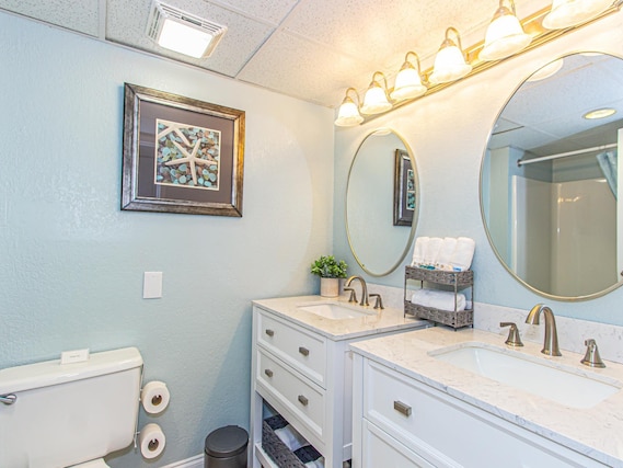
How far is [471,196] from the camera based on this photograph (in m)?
1.44

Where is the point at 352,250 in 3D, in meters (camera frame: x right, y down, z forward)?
(0.25, 0.10, 2.10)

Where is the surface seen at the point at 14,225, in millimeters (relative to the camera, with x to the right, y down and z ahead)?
(-1234, -37, 1423)

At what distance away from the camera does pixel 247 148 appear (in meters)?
1.97

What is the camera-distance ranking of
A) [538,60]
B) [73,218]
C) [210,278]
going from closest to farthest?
[538,60] < [73,218] < [210,278]

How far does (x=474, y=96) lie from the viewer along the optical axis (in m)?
1.44

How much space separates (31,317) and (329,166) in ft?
5.76

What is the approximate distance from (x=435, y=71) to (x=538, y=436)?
1305 mm

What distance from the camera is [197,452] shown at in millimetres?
1798

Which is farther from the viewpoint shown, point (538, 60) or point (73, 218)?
point (73, 218)

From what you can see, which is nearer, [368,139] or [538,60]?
[538,60]

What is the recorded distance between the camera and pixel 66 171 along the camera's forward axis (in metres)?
1.52

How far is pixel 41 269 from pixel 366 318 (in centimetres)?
143

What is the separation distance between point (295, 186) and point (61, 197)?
1.19 meters

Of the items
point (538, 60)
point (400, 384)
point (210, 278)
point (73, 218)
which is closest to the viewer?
point (400, 384)

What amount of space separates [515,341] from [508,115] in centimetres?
85

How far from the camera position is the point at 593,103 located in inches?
43.6

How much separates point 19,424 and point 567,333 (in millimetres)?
1943

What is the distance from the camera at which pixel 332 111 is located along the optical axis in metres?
2.30

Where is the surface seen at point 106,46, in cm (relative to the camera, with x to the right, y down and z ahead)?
(-96, -88, 160)

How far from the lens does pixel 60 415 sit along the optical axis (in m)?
1.30

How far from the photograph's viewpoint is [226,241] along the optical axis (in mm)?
1896

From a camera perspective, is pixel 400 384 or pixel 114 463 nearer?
pixel 400 384
